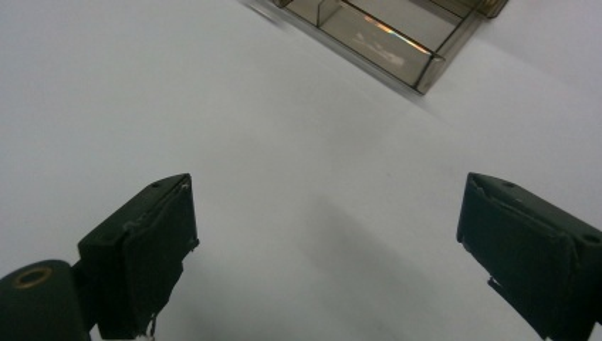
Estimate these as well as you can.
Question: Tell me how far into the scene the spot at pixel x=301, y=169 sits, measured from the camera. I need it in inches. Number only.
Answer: 6

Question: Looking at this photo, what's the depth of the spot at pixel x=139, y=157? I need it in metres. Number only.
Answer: 0.17

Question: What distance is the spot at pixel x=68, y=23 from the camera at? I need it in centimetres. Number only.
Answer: 20

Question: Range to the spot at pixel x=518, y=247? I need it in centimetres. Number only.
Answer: 7

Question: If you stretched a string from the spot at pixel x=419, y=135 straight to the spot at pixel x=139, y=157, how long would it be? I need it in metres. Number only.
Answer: 0.15

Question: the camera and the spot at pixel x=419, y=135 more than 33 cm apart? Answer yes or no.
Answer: No

